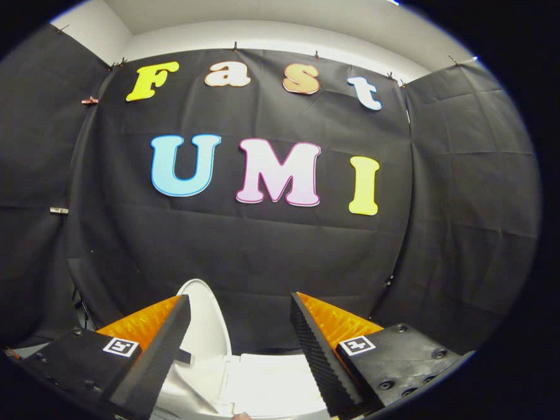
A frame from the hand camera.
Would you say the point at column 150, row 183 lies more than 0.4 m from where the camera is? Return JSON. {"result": true}
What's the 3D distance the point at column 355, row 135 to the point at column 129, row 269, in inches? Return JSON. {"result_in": 55.3}
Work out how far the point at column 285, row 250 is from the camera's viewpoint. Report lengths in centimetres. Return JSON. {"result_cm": 90.7}
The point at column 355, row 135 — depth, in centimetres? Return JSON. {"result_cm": 91.2}
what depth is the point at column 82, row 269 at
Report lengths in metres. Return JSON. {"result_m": 0.740}
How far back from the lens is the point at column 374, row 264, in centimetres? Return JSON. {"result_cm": 97.5}
